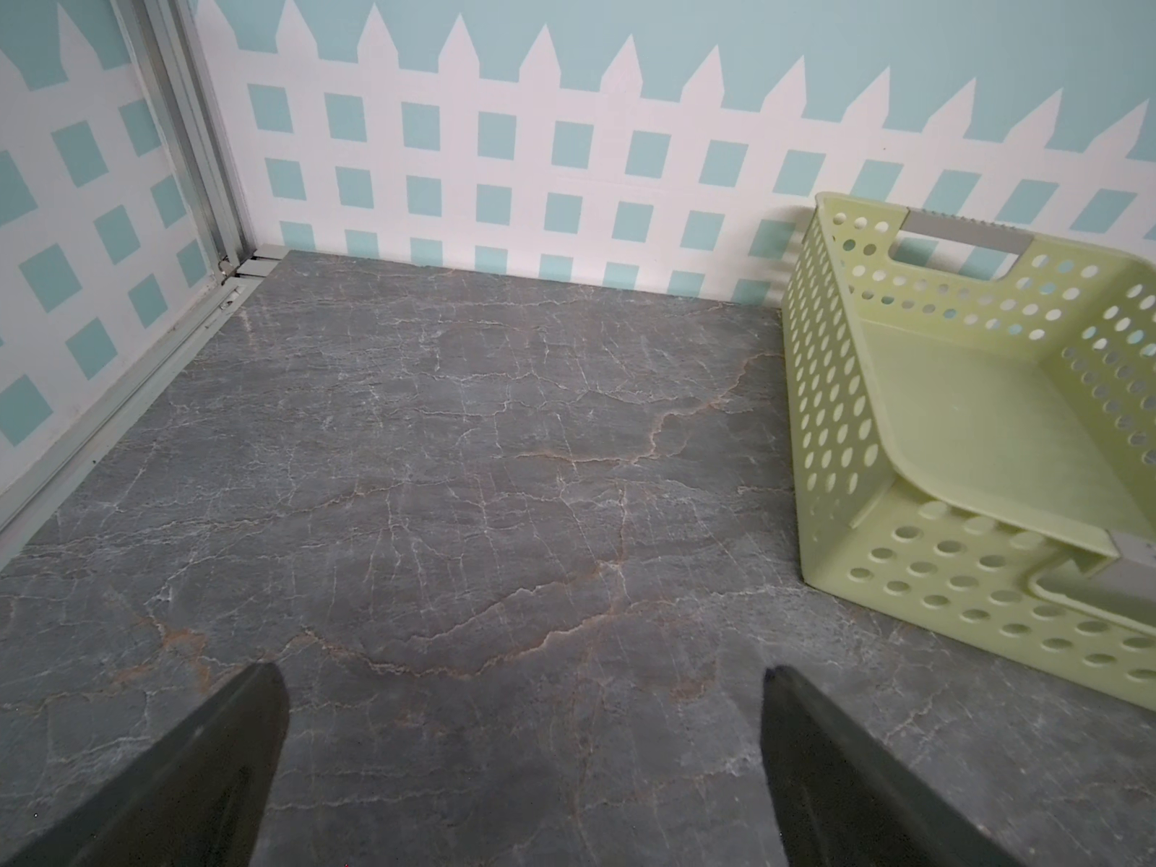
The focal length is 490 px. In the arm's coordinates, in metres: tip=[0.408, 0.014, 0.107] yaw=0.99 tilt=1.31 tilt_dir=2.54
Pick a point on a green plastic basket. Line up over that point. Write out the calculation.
Green plastic basket: at (998, 431)
Going straight down, the gripper lands at: (491, 823)
Gap right in the picture ≈ 0.326 m
Gap up in the picture ≈ 0.194 m
Picture right, in the arm's axes = (cos(yaw), sin(yaw)) = (cos(0.99), sin(0.99)) = (0.549, 0.836)
Picture up, in the arm's axes = (-sin(yaw), cos(yaw)) = (-0.836, 0.549)
Move = gap right × picture right + gap up × picture up = 0.326 × (0.549, 0.836) + 0.194 × (-0.836, 0.549) = (0.017, 0.379) m
New position = tip + move = (0.408, 0.014) + (0.017, 0.379) = (0.425, 0.393) m
Distance to move = √(0.017² + 0.379²) = 0.379 m
Lined up already (within 0.02 m)? 0.379 ≥ 0.02, so no
